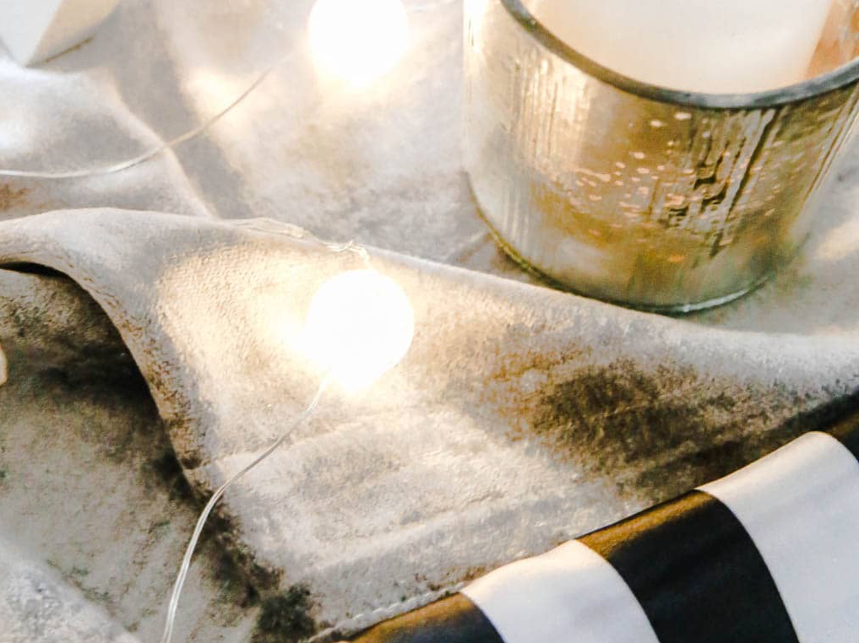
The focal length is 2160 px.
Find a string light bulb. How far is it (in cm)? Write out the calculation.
Location: (358, 328)
Edges: (338, 382), (379, 273)
Span in pixels = sqrt((379 - 338)**2 + (382 - 273)**2) = 116 px
True span ~ 2.1 cm
Distance = focal length * true span / span in pixels = 2160 * 2.1 / 116 = 39.1 cm
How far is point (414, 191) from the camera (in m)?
0.441
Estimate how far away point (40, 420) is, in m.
0.388
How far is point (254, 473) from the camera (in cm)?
37.9
